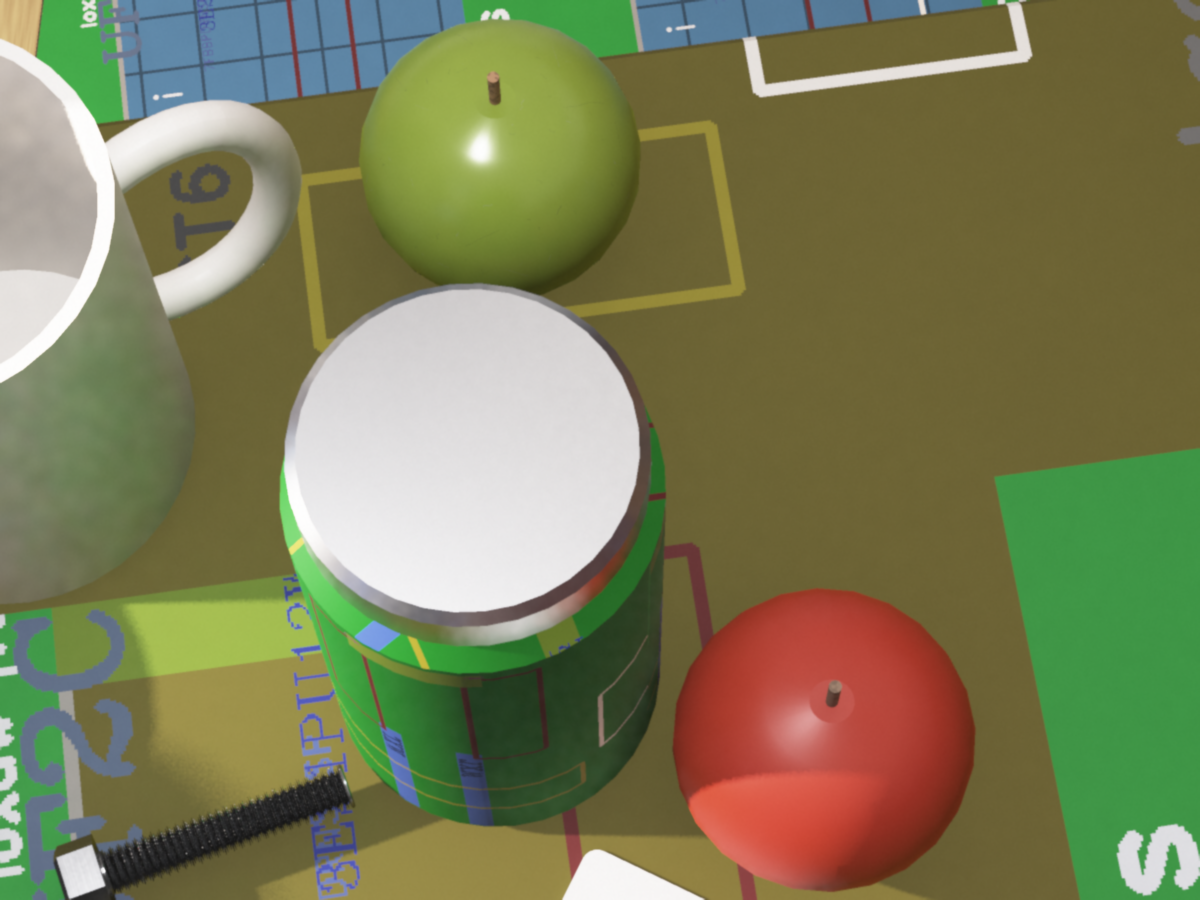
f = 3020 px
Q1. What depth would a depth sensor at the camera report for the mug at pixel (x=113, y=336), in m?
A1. 0.573 m

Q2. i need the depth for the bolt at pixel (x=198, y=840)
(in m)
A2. 0.619 m

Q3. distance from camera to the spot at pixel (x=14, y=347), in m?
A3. 0.664 m

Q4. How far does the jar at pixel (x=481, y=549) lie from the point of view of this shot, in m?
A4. 0.507 m

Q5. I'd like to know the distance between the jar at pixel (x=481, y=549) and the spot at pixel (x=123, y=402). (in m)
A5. 0.118 m

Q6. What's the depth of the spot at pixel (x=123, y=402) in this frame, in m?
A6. 0.595 m

